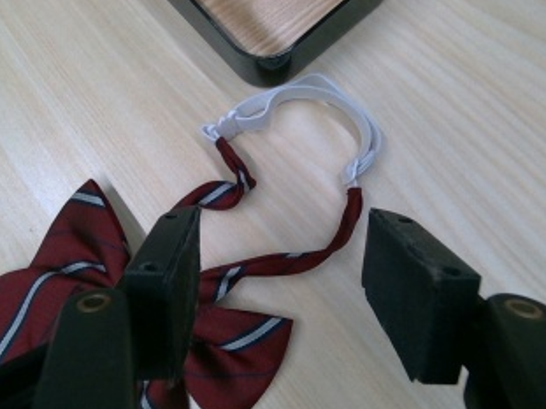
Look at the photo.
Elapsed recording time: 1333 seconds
Which one's further back, pixel (413, 253) or the white elastic strap near (313, 93)? Answer in a sentence.
The white elastic strap near (313, 93) sits farther back.

what's the real distance pixel (413, 253) to the wood-inlaid base tray near (287, 23)
No need to be exact. Tell me briefly.
Straight line: 15 cm.

i need the depth for the wood-inlaid base tray near (287, 23)
No need to be exact. Tell me briefly.
Looks like 20 cm.

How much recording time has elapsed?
1333 seconds

Tell me the distance from the camera to pixel (374, 374). No need to be exact. Tell me briefly.
18 cm, roughly.

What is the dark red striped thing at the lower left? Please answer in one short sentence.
It is a bow tie.

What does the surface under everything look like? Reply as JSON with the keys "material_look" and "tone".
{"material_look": "wood grain", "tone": "light"}

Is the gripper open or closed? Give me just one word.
Open

